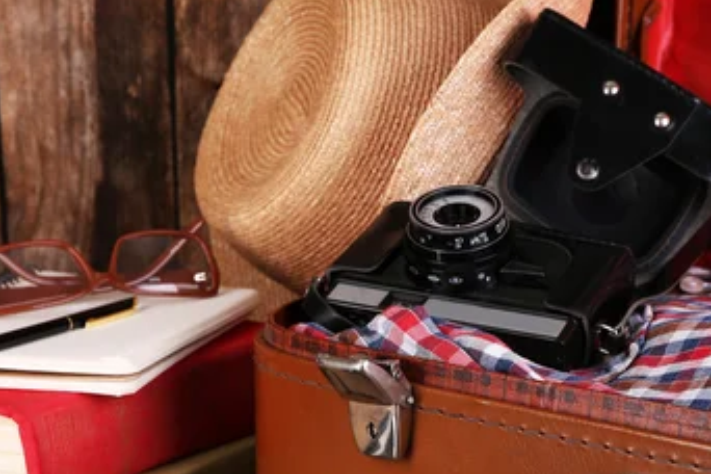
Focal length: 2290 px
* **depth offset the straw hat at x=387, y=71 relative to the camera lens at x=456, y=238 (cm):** 20
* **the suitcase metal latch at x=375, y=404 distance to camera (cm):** 101
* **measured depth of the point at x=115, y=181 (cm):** 147
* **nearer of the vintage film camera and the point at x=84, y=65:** vintage film camera
